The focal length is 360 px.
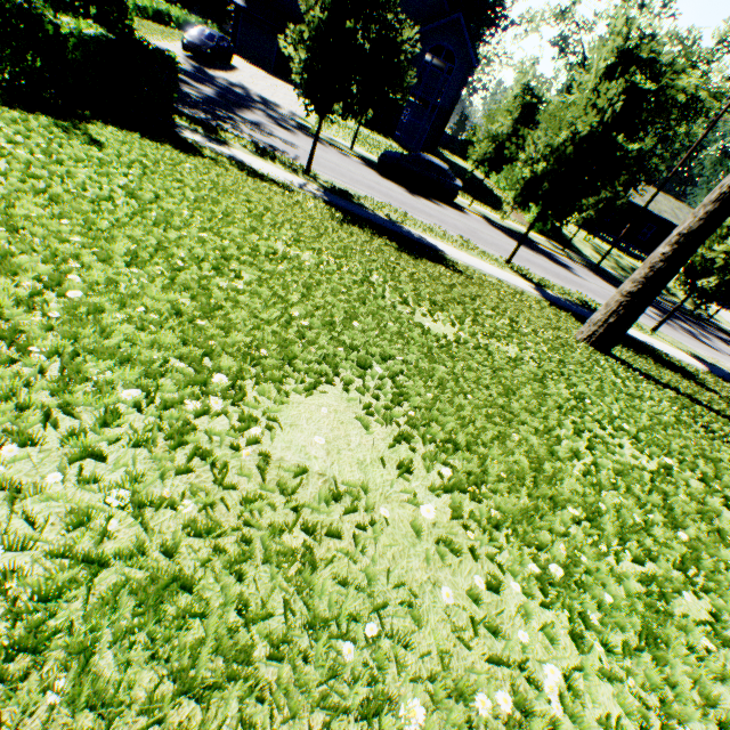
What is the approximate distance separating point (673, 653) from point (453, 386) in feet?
7.77

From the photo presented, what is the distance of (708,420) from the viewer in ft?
22.8

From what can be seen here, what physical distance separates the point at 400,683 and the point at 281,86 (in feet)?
119

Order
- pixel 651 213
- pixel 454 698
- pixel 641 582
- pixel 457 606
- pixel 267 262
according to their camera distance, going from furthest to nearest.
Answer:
pixel 651 213 → pixel 267 262 → pixel 641 582 → pixel 457 606 → pixel 454 698

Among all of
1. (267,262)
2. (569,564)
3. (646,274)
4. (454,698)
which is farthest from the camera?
(646,274)

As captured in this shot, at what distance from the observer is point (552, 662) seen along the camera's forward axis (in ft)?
5.91

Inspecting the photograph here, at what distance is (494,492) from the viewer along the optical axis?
2627mm

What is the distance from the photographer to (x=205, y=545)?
161 centimetres

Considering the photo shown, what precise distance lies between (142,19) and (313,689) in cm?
4724

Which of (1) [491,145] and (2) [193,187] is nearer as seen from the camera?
(2) [193,187]

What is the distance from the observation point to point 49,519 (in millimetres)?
1463

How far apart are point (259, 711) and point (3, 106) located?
8555mm

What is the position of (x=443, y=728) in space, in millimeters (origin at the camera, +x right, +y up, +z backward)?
(301, -1399, -1405)

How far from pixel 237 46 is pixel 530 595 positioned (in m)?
44.5

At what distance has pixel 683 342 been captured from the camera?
16.6 meters

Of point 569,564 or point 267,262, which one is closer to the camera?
point 569,564

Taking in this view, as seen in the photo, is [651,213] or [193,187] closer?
[193,187]

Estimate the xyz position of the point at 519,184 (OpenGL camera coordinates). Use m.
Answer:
(5.26, 6.15, -12.42)

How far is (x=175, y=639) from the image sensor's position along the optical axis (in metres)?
1.33

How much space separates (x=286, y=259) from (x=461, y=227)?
45.8 ft

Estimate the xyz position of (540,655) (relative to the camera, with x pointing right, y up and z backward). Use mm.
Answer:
(866, -1435, -1805)

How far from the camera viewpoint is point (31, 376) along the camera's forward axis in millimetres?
1906

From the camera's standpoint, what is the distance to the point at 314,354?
3.21 m
